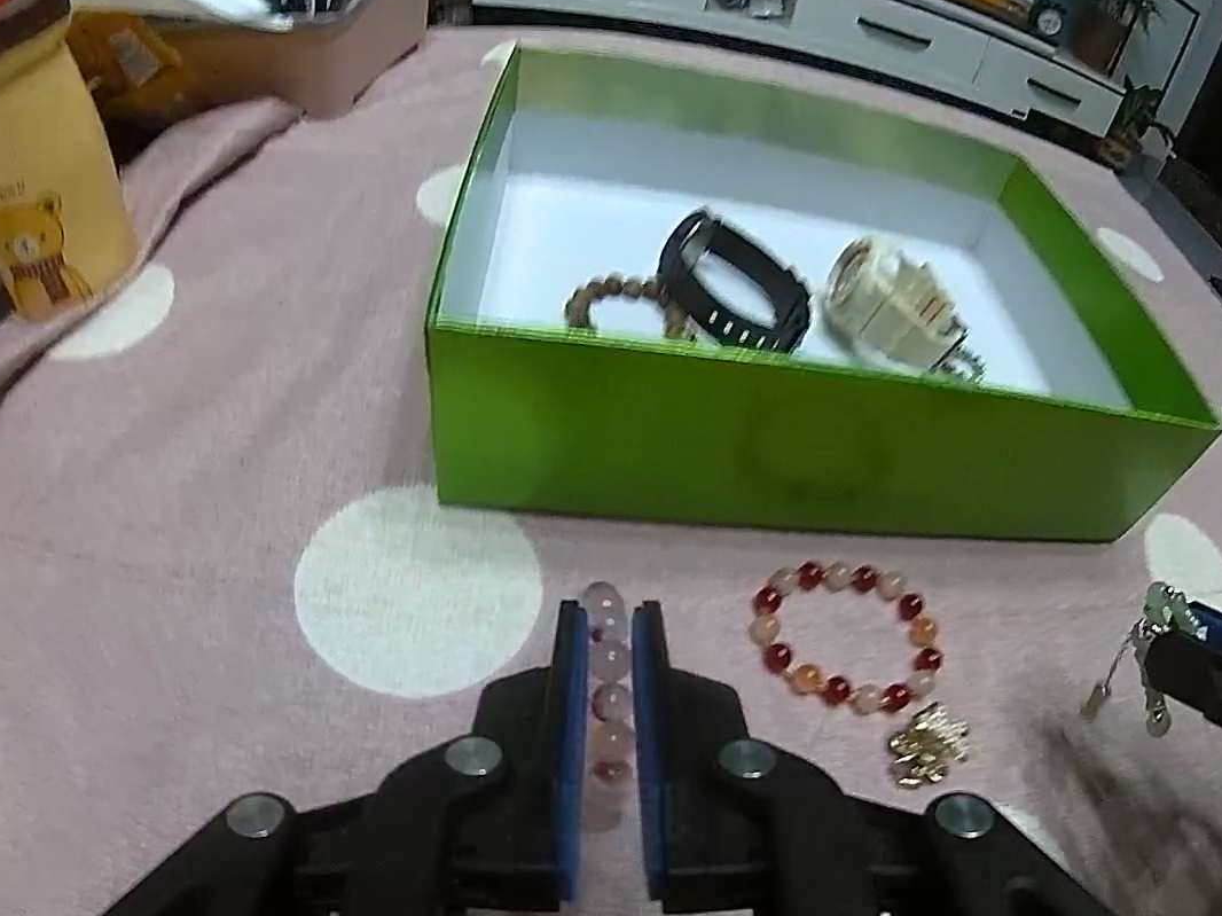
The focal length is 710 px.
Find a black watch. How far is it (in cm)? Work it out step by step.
Location: (704, 234)
Edges: (668, 238), (799, 343)
Apparent size = √((799 - 668)² + (343 - 238)²) = 168 px
Physical size ≈ 6.7 cm
Distance = focal length × physical size / apparent size = 710 × 6.7 / 168 = 28.3 cm
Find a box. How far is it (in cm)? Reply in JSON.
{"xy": [595, 151], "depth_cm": 32.9}
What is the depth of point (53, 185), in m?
0.202
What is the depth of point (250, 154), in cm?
33.2
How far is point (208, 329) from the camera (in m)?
0.245
